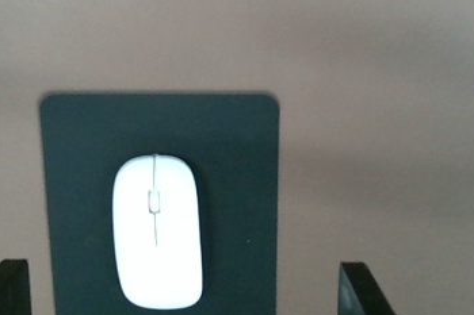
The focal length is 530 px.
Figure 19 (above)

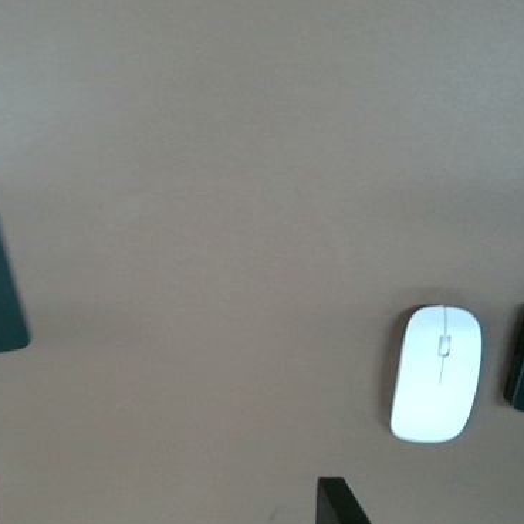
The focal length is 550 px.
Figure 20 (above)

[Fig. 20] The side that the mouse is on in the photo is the right.
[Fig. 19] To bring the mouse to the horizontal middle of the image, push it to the right.
